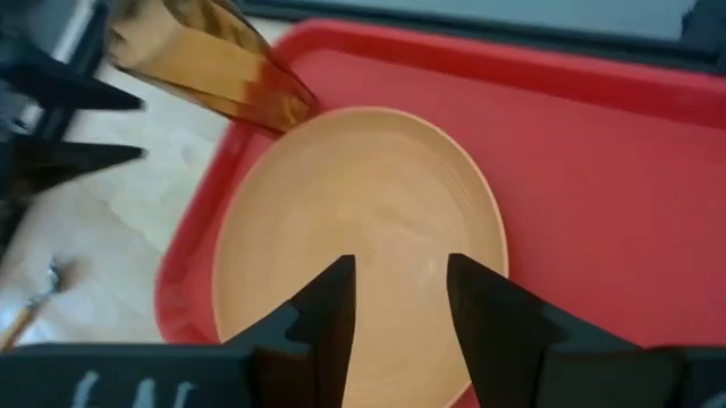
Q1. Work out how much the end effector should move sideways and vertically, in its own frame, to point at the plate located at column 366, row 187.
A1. left: 0.008 meters and down: 0.044 meters

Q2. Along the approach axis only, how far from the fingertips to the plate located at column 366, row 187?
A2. 0.215 meters

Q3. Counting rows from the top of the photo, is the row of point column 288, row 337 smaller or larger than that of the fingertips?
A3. larger

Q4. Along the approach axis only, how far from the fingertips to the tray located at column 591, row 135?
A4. 0.164 meters

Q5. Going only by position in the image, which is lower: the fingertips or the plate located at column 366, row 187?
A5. the fingertips

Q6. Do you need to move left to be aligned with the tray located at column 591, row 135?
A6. no

